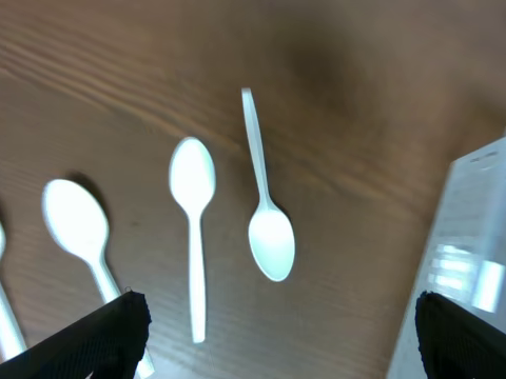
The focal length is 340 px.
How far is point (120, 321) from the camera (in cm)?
8.4
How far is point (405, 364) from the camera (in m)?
0.275
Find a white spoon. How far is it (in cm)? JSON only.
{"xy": [76, 219], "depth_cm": 27.0}
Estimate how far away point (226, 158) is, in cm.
30.0
